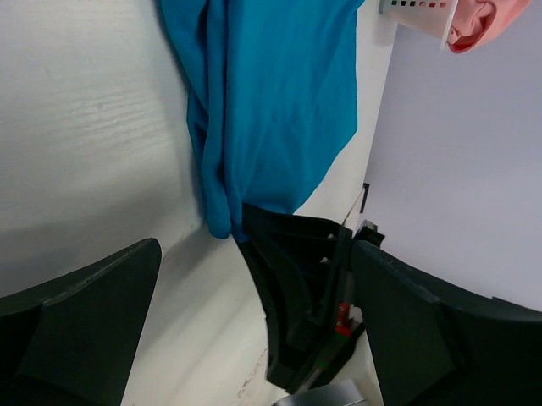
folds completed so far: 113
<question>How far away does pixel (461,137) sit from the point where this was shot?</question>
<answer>76 cm</answer>
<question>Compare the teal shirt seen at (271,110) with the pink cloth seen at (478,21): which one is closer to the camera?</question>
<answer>The teal shirt</answer>
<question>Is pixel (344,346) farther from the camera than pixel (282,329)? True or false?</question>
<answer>False</answer>
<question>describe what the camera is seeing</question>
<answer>A black gripper is at the edge of a teal cloth on a pale tabletop, with a white container holding something pink in the top corner.</answer>
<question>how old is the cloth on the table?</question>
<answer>Can't tell the cloth's age from a photo.</answer>
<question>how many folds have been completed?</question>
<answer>113 folds have been completed so far.</answer>
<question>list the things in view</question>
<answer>teal cloth, pink cloth, white basket-like container, black grippers, pale tabletop</answer>
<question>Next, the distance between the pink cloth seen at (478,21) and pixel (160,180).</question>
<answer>50 cm</answer>
